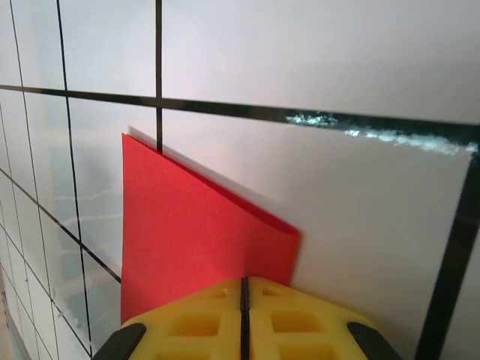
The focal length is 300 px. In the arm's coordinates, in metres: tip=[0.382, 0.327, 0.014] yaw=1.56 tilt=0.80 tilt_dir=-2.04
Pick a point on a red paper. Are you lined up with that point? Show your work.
Red paper: pixel (193, 235)
Spot straight below the gripper: (251, 289)
Gap right in the picture ~ -0.026 m
Gap up in the picture ~ 0.013 m
Picture right, in the arm's axes = (cos(yaw), sin(yaw)) = (cos(1.56), sin(1.56)) = (0.011, 1.000)
Picture up, in the arm's axes = (-sin(yaw), cos(yaw)) = (-1.000, 0.011)
Move = gap right * picture right + gap up * picture up = -0.026 * (0.011, 1.000) + 0.013 * (-1.000, 0.011) = (-0.013, -0.026) m
Target = tip + move = (0.382, 0.327) + (-0.013, -0.026) = (0.369, 0.301) m
Distance to move = sqrt((-0.013)**2 + (-0.026)**2) = 0.029 m
Lined up (within 0.02 m)? 0.029 >= 0.02, so no
